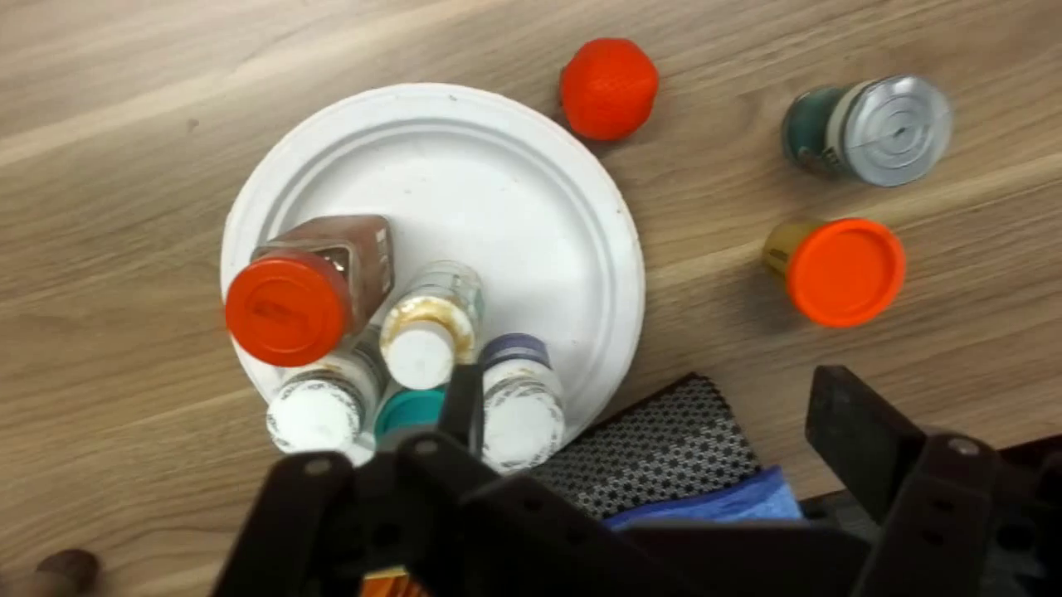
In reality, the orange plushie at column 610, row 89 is 0.04 meters wide.
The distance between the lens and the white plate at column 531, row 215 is 0.32 meters.
